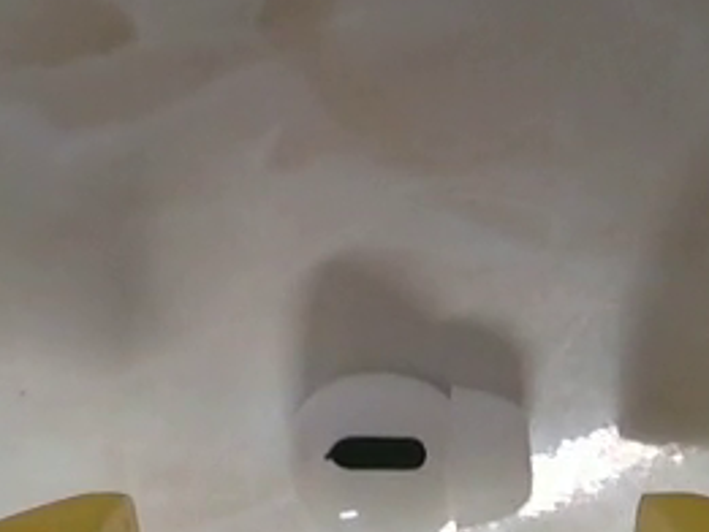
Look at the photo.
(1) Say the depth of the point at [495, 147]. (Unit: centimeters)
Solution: 9.3cm.
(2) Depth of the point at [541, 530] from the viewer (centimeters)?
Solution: 11.2cm.
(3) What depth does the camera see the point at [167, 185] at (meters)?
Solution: 0.101m.
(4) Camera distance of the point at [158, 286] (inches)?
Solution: 4.2in.
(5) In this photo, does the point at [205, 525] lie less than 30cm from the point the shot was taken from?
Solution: Yes.
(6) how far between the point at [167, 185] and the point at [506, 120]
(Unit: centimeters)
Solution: 3.2cm.
